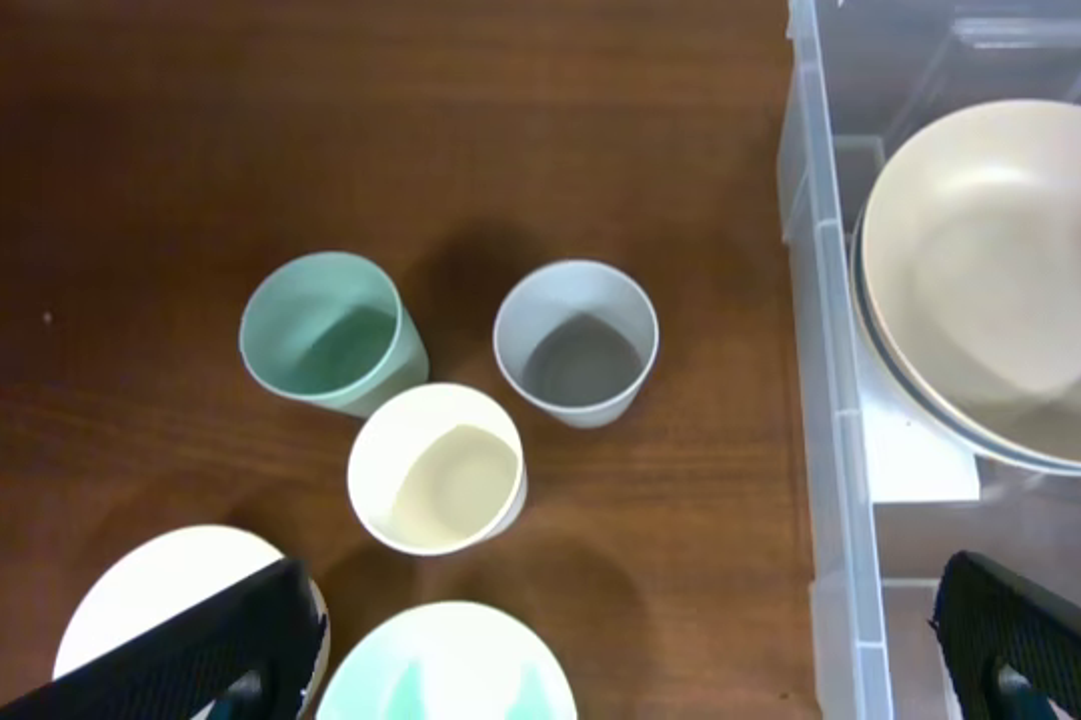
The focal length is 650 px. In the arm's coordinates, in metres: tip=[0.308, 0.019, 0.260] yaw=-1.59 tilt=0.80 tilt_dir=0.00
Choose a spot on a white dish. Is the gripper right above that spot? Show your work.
White dish: at (163, 589)
Where the gripper would land: (641, 592)
Error right in the picture ≈ -0.246 m
Error up in the picture ≈ -0.002 m
Picture right, in the arm's axes = (cos(yaw), sin(yaw)) = (cos(-1.59), sin(-1.59)) = (-0.019, -1.000)
Picture up, in the arm's axes = (-sin(yaw), cos(yaw)) = (1.000, -0.019)
Move = error right · picture right + error up · picture up = -0.246 · (-0.019, -1.000) + (-0.002) · (1.000, -0.019) = (0.003, 0.246) m
New position = tip + move = (0.308, 0.019) + (0.003, 0.246) = (0.311, 0.265) m
Length of the move = √(0.003² + 0.246²) = 0.246 m
Lined up (within 0.02 m)? 0.246 ≥ 0.02, so no
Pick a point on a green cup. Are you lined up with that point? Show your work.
Green cup: at (329, 333)
Where the gripper would land: (641, 592)
Error right in the picture ≈ -0.179 m
Error up in the picture ≈ 0.137 m
Picture right, in the arm's axes = (cos(yaw), sin(yaw)) = (cos(-1.59), sin(-1.59)) = (-0.019, -1.000)
Picture up, in the arm's axes = (-sin(yaw), cos(yaw)) = (1.000, -0.019)
Move = error right · picture right + error up · picture up = -0.179 · (-0.019, -1.000) + 0.137 · (1.000, -0.019) = (0.140, 0.176) m
New position = tip + move = (0.308, 0.019) + (0.140, 0.176) = (0.448, 0.195) m
Length of the move = √(0.140² + 0.176²) = 0.225 m
Lined up (within 0.02 m)? 0.225 ≥ 0.02, so no
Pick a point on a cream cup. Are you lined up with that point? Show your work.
Cream cup: at (437, 471)
Where the gripper would land: (641, 592)
Error right in the picture ≈ -0.114 m
Error up in the picture ≈ 0.062 m
Picture right, in the arm's axes = (cos(yaw), sin(yaw)) = (cos(-1.59), sin(-1.59)) = (-0.019, -1.000)
Picture up, in the arm's axes = (-sin(yaw), cos(yaw)) = (1.000, -0.019)
Move = error right · picture right + error up · picture up = -0.114 · (-0.019, -1.000) + 0.062 · (1.000, -0.019) = (0.064, 0.113) m
New position = tip + move = (0.308, 0.019) + (0.064, 0.113) = (0.372, 0.132) m
Length of the move = √(0.064² + 0.113²) = 0.130 m
Lined up (within 0.02 m)? 0.130 ≥ 0.02, so no
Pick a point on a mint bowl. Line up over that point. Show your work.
Mint bowl: at (449, 667)
Where the gripper would land: (641, 592)
Error right in the picture ≈ -0.100 m
Error up in the picture ≈ -0.039 m
Picture right, in the arm's axes = (cos(yaw), sin(yaw)) = (cos(-1.59), sin(-1.59)) = (-0.019, -1.000)
Picture up, in the arm's axes = (-sin(yaw), cos(yaw)) = (1.000, -0.019)
Move = error right · picture right + error up · picture up = -0.100 · (-0.019, -1.000) + (-0.039) · (1.000, -0.019) = (-0.037, 0.101) m
New position = tip + move = (0.308, 0.019) + (-0.037, 0.101) = (0.271, 0.120) m
Length of the move = √((-0.037)² + 0.101²) = 0.108 m
Lined up before the move (within 0.02 m)? 0.108 ≥ 0.02, so no
